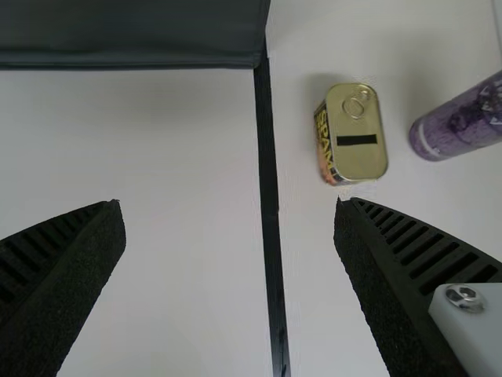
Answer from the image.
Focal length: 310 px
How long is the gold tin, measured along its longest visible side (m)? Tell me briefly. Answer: Physically, the gold tin is about 0.101 meters in length.
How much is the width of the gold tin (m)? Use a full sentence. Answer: From the image, the width of the gold tin is estimated at 0.065 meters.
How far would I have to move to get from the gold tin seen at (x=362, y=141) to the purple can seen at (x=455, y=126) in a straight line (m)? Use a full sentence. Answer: A string stretched from the gold tin to the purple can would measure 0.087 meters.
